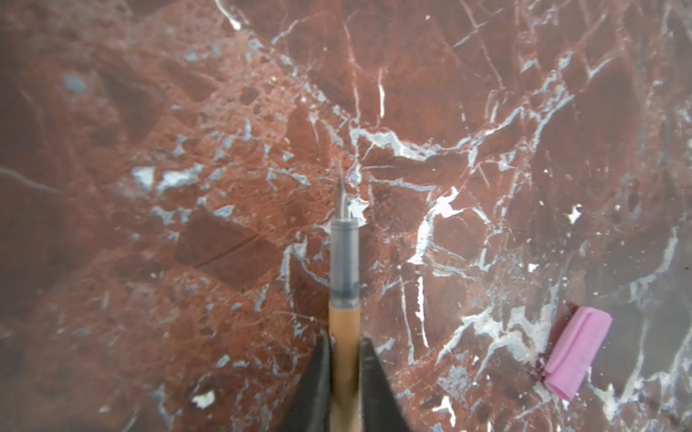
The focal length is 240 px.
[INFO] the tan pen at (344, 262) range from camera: 9.7 cm
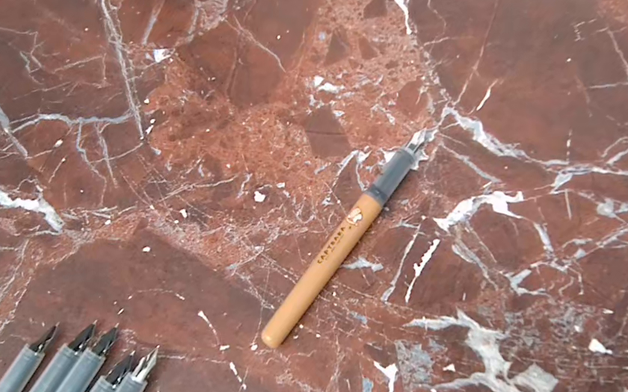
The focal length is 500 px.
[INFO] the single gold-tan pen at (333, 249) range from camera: 23.8 cm
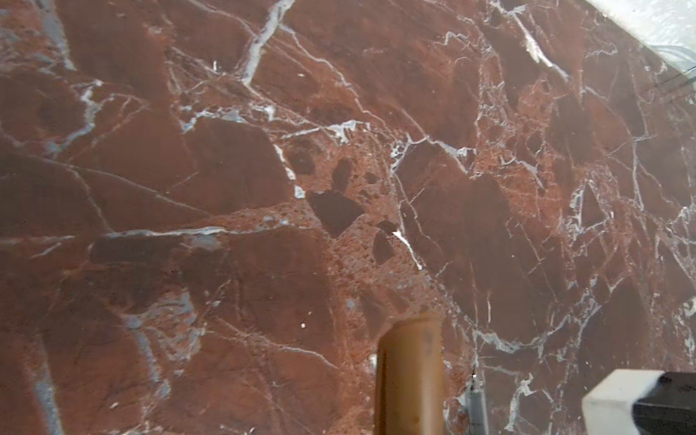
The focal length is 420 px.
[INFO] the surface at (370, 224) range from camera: 23.6 cm
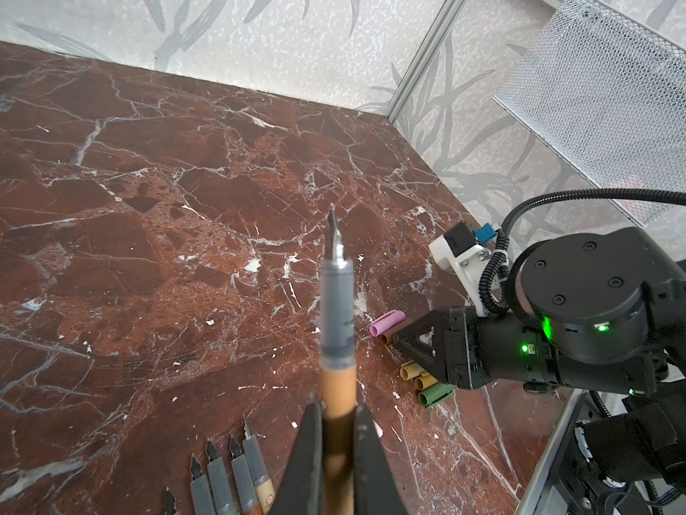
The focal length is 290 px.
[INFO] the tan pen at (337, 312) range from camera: 8.7 cm
